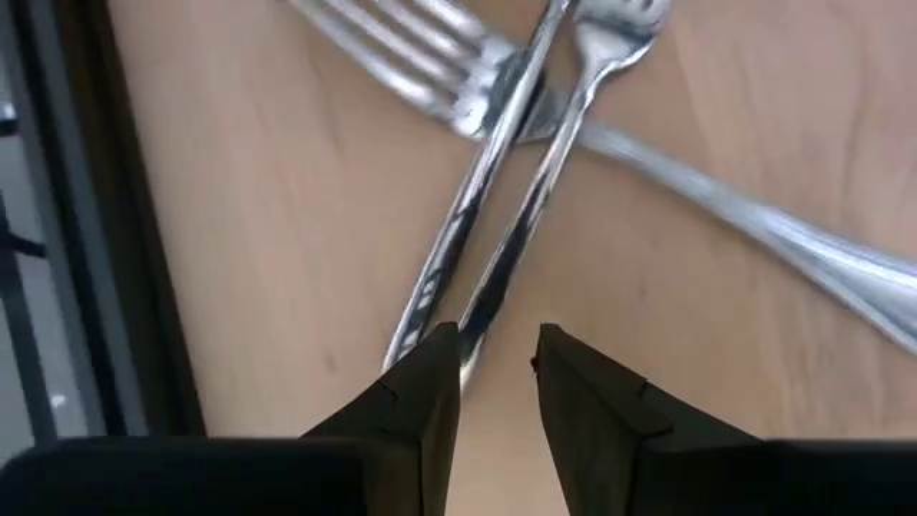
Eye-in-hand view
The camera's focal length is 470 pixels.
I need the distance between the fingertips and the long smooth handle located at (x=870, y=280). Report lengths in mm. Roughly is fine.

about 89 millimeters

